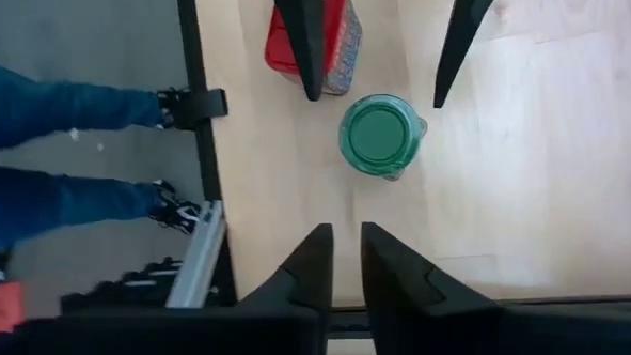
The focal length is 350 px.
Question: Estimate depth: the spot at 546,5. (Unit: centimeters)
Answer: 26 centimeters

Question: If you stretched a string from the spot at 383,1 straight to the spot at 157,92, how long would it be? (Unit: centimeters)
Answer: 114 centimeters

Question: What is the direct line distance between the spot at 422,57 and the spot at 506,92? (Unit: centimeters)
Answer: 7 centimeters

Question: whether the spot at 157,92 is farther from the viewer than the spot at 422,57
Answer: Yes

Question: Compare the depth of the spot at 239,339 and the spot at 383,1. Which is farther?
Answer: The spot at 383,1

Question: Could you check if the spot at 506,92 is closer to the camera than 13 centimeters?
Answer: No

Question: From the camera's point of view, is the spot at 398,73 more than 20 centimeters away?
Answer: Yes

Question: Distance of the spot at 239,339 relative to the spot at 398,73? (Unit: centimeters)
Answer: 28 centimeters

